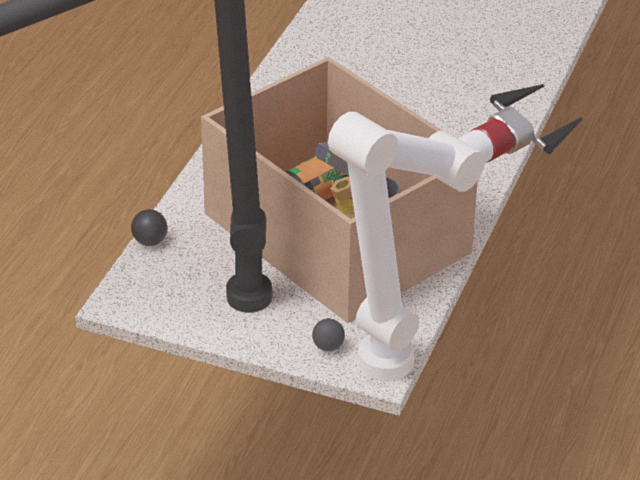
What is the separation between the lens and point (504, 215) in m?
4.553

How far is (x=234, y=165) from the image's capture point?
3145mm

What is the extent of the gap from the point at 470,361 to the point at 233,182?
1148mm

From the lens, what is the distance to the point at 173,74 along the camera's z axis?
5000 mm

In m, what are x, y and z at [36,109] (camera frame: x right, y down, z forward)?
(-0.721, -0.332, 4.871)

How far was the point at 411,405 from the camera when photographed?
404.6cm

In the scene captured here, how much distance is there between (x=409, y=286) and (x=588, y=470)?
76.1cm

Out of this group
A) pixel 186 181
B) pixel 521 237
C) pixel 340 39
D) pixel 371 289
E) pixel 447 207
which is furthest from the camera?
pixel 521 237

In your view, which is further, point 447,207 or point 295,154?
point 295,154

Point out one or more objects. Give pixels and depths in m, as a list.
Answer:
- ball (328,334): 3.213 m

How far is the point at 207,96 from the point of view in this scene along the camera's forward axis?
16.154 feet

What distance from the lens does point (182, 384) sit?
408.9 cm

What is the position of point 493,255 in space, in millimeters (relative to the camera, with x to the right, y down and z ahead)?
(402, 36, 4436)

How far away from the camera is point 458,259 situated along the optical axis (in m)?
3.441

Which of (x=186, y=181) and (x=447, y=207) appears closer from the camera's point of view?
(x=447, y=207)

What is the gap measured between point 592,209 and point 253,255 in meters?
1.521

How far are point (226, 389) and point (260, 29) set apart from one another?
4.621 feet

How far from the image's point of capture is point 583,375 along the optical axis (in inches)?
162.35
